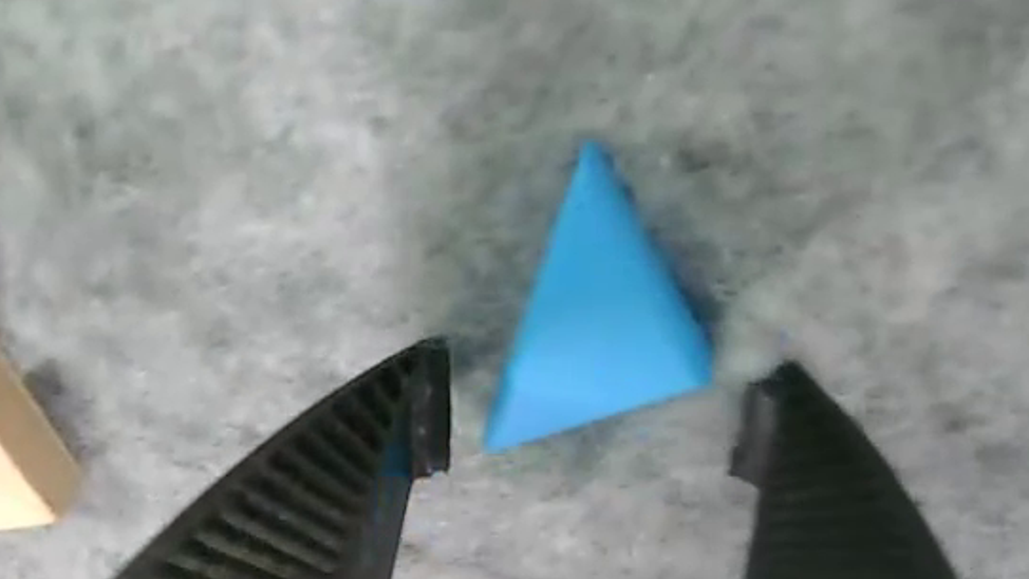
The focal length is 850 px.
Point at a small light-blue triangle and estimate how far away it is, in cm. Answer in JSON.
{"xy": [598, 300], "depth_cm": 10.5}
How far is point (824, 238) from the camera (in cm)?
10.5
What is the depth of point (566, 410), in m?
0.115
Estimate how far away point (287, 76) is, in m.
0.097
